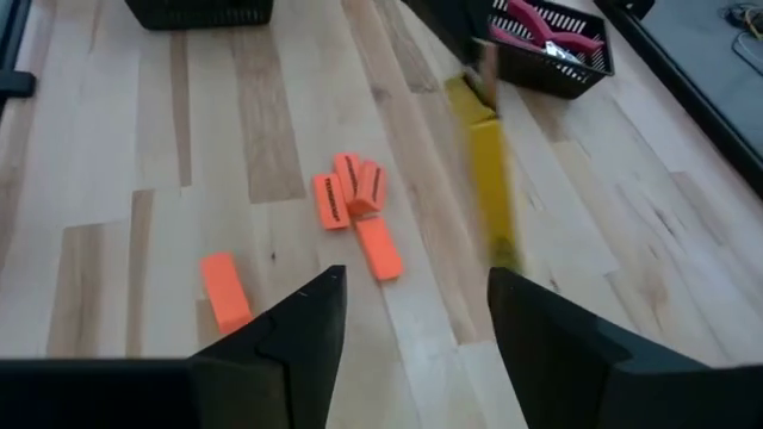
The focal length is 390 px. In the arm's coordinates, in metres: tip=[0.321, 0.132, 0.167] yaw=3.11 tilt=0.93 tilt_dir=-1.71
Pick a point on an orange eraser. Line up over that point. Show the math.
Orange eraser: at (218, 268)
Where the gripper would land: (358, 387)
Offset right in the image ≈ -0.103 m
Offset up in the image ≈ 0.072 m
Image right, in the arm's axes = (cos(yaw), sin(yaw)) = (cos(3.11), sin(3.11)) = (-1.000, 0.032)
Image up, in the arm's axes = (-sin(yaw), cos(yaw)) = (-0.032, -1.000)
Move = offset right * image right + offset up * image up = -0.103 * (-1.000, 0.032) + 0.072 * (-0.032, -1.000) = (0.101, -0.075) m
New position = tip + move = (0.321, 0.132) + (0.101, -0.075) = (0.422, 0.057) m
Distance to move = sqrt(0.101^2 + (-0.075)^2) = 0.126 m
Lined up to begin with (within 0.02 m)? 0.126 >= 0.02, so no
